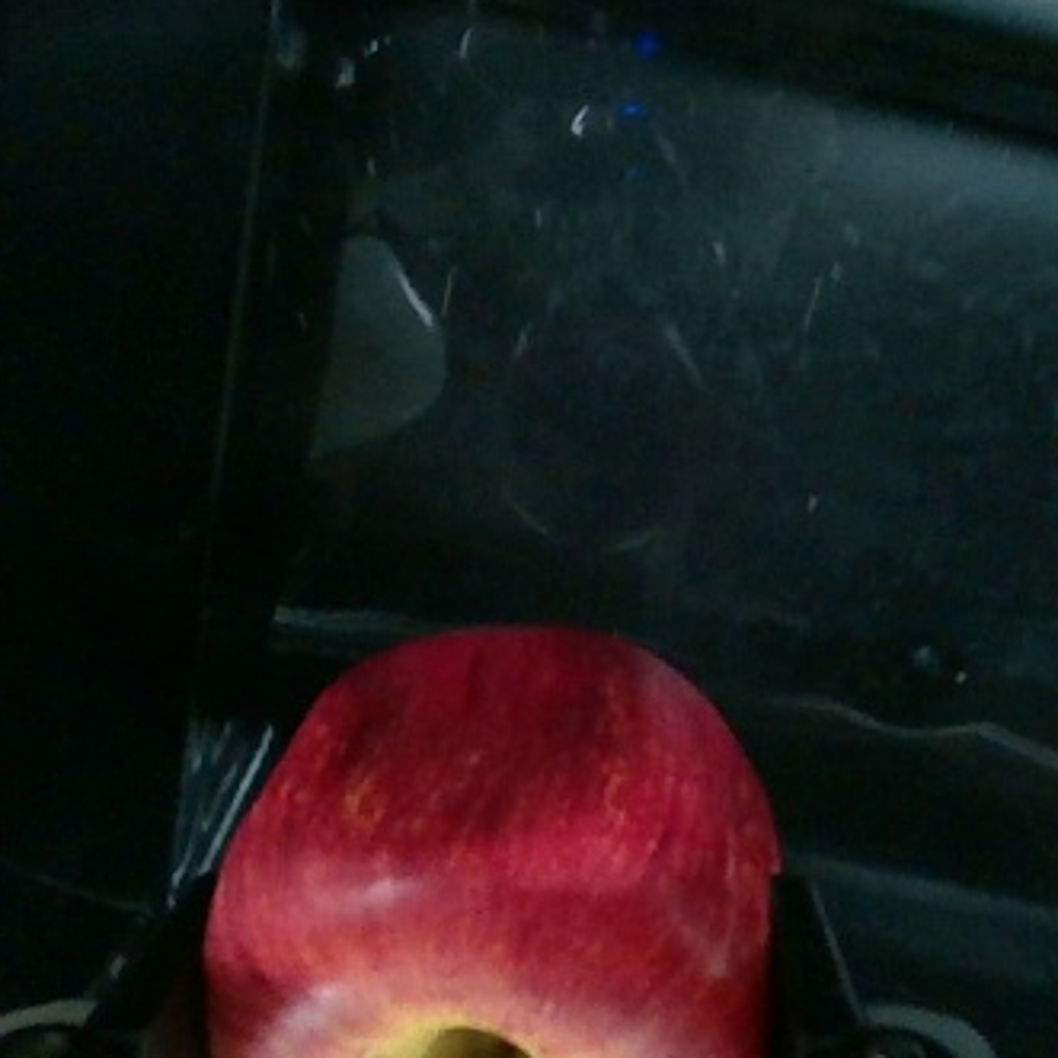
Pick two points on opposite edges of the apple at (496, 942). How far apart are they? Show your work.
Actual span ≈ 6.2 cm
Opposite edges: (206, 942), (768, 942)
Apparent span = 768 − 206 = 562 px
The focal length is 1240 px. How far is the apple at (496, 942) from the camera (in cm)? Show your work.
Depth = focal length × actual span ÷ apparent span = 1240 × 6.2 ÷ 562 = 13.7 cm
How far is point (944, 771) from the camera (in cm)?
26.5
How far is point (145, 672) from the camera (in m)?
0.24
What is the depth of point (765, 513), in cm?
24.8
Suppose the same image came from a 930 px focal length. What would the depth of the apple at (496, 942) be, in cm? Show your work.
Depth = focal length × actual span ÷ apparent span = 930 × 6.2 ÷ 562 = 10.3 cm
